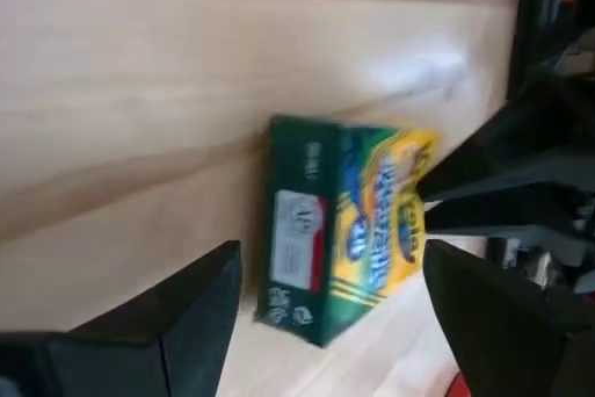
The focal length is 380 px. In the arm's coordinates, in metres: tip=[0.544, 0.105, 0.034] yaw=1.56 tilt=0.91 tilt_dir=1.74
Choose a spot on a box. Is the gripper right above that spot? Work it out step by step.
Box: pixel (345, 215)
Spot straight below the gripper: (268, 235)
Offset right in the image: about 0.016 m
Offset up in the image: about 0.007 m
Image right, in the arm's axes = (cos(yaw), sin(yaw)) = (cos(1.56), sin(1.56)) = (0.011, 1.000)
Image up, in the arm's axes = (-sin(yaw), cos(yaw)) = (-1.000, 0.011)
Move = offset right * image right + offset up * image up = 0.016 * (0.011, 1.000) + 0.007 * (-1.000, 0.011) = (-0.007, 0.016) m
New position = tip + move = (0.544, 0.105) + (-0.007, 0.016) = (0.537, 0.121) m
Length of the move = sqrt((-0.007)^2 + 0.016^2) = 0.017 m
Lined up (within 0.02 m)? 0.017 < 0.02, so yes
